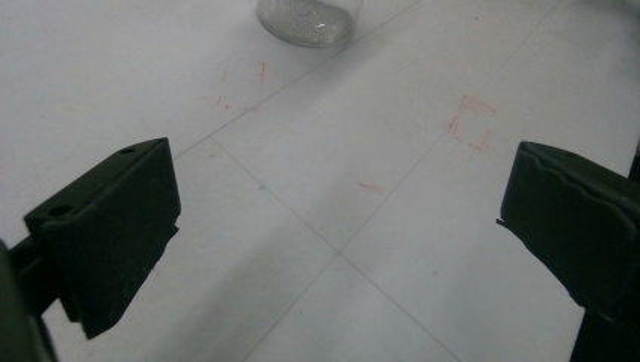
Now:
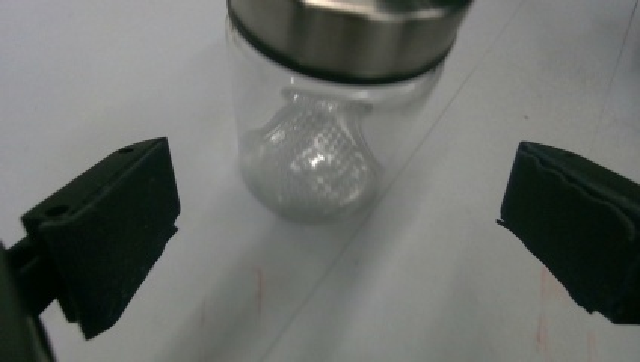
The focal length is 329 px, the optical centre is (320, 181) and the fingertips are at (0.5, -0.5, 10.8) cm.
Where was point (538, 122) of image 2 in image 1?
[486, 23]
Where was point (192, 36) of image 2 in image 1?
out of view
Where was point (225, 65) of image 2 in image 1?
out of view
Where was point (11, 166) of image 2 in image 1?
out of view
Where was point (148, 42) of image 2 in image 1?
out of view
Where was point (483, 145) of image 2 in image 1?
[438, 29]
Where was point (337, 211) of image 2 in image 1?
[324, 40]
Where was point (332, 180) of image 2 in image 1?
[323, 22]
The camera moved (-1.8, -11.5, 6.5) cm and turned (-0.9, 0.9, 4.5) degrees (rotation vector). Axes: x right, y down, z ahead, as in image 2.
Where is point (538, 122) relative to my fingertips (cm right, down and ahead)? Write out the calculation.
Same point in image 1: (486, 23)
Lens distortion: small
Corrected for the turn = (486, 23) rotated by (0.9, -0.9, -4.5) degrees = (468, 5)
Parallax in y = 5 - 122 = -117 px
Pixels from centre = 5 - 181 = -176 px
Depth = (focal length * move down - pixels from centre * move ahead) / parallax = (329 * (-11.5) - (-176) * 6.5) / (-117) = (-3783.5 - (-1144)) / (-117) = -2639.5 / (-117) = 22.6 cm
Right of the camera = (x - centre x) * depth / focal length = (538 - 320) * 22.6 / 329 = 15.0 cm
Down from the camera = (y - centre y) * depth / focal length = (122 - 181) * 22.6 / 329 = -4.1 cm
From the fingertips = (right, down, depth) - fingertips = (15.0, -4.1, 22.6) - (0.5, -0.5, 10.8) = (14.5, -3.6, 11.8) cm
Between the fingers? no
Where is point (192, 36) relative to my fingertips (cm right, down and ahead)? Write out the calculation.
Same point in image 1: out of view, so can't triangulate
Depth ≈ 21.7 cm
Right of the camera = (x - centre x) * depth / focal length = (192 - 320) * 21.7 / 329 = -8.4 cm
Down from the camera = (y - centre y) * depth / focal length = (36 - 181) * 21.7 / 329 = -9.6 cm
From the fingertips = (right, down, depth) - fingertips = (-8.4, -9.6, 21.7) - (0.5, -0.5, 10.8) = (-8.9, -9.1, 10.9) cm
Between the fingers? no
